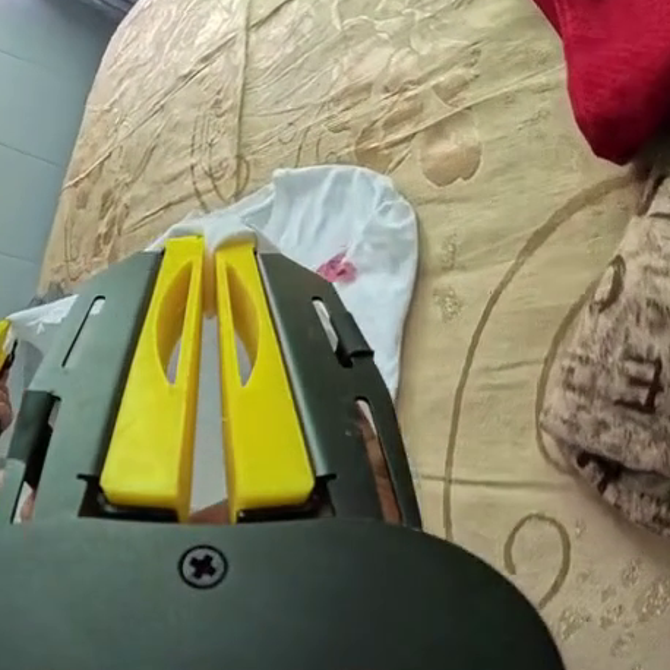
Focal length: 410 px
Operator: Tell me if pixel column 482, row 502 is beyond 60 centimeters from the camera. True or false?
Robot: false
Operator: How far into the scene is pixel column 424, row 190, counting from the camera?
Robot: I'd say 37.6 centimeters.
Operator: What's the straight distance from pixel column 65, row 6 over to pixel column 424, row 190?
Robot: Just about 335.2 centimeters.
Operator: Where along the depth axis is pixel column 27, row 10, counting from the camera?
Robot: Close to 166.5 centimeters.
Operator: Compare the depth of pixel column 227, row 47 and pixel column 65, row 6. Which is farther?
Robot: I'd go with pixel column 65, row 6.
